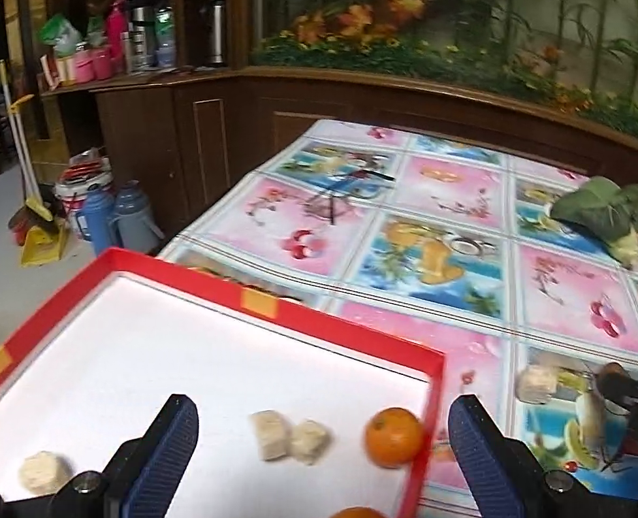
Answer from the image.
Estimate how far from the lens the red-rimmed tray seen at column 170, row 269 is. (Unit: centimetres)
=> 27.8
Estimate how far from the lens the surface at column 329, row 0 is. (Unit: centimetres)
=> 114.5
Estimate how far from the lens the surface at column 298, row 346 is. (Unit: centimetres)
=> 25.7
Estimate how far from the lens the surface at column 83, row 414 is. (Unit: centimetres)
=> 19.8
Estimate how far from the lens the surface at column 267, row 398 is. (Unit: centimetres)
=> 22.3
Estimate how far from the lens the surface at column 336, row 422 is. (Unit: centimetres)
=> 21.3
What's the distance from my viewpoint to the surface at column 565, row 7 in centimetres?
=> 90.3
